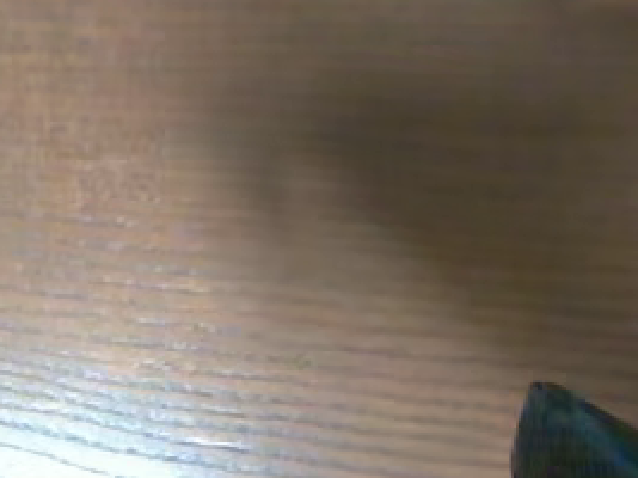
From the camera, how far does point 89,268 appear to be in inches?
8.69

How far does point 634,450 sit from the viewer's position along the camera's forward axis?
0.281ft

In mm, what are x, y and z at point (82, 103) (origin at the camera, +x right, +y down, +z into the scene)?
(-71, -41, 225)

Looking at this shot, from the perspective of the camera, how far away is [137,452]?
21.7 cm

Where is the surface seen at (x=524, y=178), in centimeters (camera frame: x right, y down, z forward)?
(5.5, -1.7, 22.9)

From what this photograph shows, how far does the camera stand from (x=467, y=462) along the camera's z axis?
0.726 feet

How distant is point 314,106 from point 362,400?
3.27 inches

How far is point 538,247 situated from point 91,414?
132 mm

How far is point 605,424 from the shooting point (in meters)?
0.091

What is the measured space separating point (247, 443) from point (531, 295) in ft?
0.284

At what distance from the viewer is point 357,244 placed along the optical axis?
225mm

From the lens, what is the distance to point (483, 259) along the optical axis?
22.7cm

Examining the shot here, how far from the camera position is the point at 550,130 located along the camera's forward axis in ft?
0.757

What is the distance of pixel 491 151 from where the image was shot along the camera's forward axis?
230 mm

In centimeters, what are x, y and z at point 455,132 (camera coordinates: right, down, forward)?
(3.7, -3.0, 23.0)

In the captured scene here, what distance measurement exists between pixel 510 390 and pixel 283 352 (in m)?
0.060

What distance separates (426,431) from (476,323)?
0.032 m

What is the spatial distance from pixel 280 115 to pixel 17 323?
0.323 ft
